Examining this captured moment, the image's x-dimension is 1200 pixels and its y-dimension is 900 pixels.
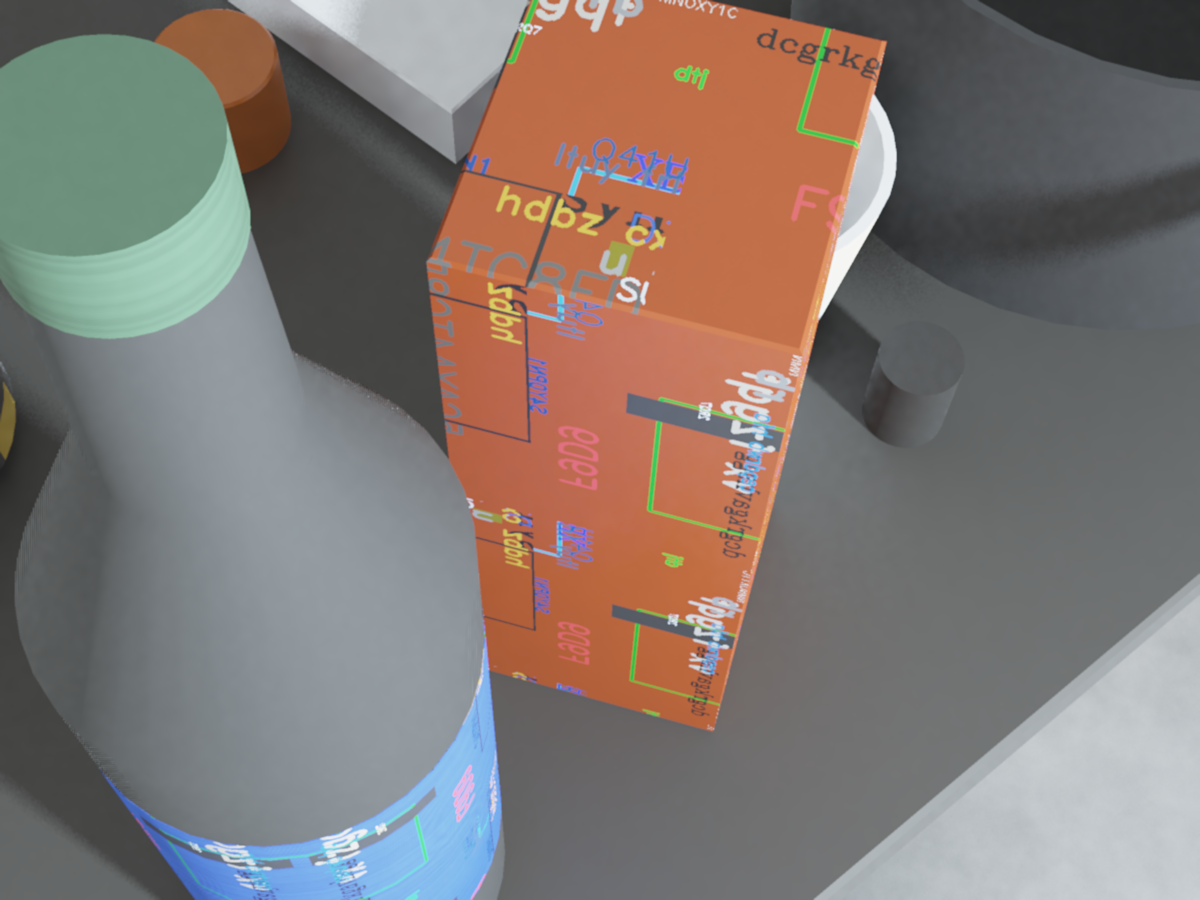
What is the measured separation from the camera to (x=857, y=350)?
54.0cm

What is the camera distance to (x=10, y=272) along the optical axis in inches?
7.95

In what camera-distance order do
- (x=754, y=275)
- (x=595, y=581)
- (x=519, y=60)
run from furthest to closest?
(x=595, y=581), (x=519, y=60), (x=754, y=275)

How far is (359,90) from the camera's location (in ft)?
1.89

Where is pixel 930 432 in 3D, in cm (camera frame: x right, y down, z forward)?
(9.4, -0.5, 52.0)

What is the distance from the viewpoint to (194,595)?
25.9 centimetres

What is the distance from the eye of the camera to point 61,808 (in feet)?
1.55

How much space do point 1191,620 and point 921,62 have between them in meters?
0.90

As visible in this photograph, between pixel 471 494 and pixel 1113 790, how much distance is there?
0.94m

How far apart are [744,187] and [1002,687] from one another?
0.718 ft

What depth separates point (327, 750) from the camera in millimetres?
285

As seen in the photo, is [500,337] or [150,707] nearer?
[150,707]

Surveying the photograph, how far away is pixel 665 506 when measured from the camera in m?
0.37

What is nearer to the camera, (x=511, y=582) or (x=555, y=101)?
(x=555, y=101)

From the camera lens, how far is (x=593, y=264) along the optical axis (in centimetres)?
31.5

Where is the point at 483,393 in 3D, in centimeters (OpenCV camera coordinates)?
(-2.2, -1.1, 35.2)

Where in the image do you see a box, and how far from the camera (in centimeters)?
[638, 328], 31.5 centimeters

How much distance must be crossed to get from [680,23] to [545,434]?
8.3cm
